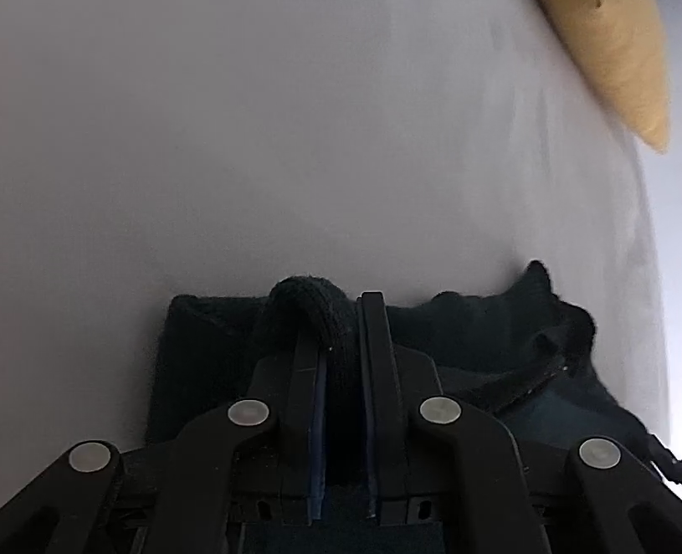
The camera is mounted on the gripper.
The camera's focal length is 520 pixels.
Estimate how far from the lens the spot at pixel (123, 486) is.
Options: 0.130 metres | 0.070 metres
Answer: 0.070 metres
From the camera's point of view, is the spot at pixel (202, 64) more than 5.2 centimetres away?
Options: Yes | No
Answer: Yes
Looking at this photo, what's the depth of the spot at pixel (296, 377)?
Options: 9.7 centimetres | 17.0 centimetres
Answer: 9.7 centimetres
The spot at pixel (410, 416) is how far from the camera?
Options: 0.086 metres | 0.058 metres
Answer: 0.086 metres
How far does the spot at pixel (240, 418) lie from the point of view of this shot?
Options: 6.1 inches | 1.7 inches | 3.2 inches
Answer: 3.2 inches
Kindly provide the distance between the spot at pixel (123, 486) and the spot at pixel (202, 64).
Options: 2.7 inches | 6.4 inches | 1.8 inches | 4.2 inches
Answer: 4.2 inches
